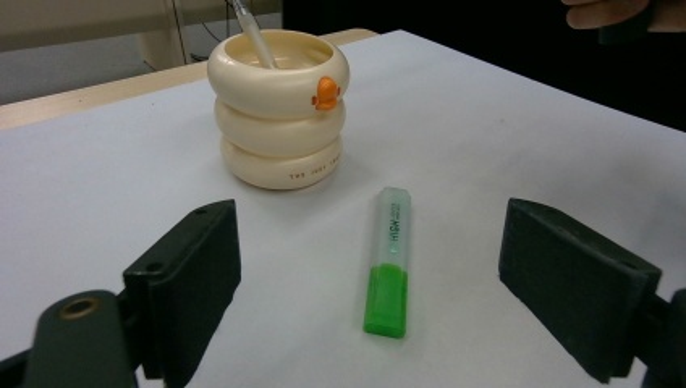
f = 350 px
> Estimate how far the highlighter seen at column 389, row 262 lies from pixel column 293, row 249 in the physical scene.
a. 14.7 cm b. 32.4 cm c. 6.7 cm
c
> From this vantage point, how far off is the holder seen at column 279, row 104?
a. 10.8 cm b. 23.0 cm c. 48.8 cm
b
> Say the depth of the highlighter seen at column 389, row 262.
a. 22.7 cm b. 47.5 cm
a
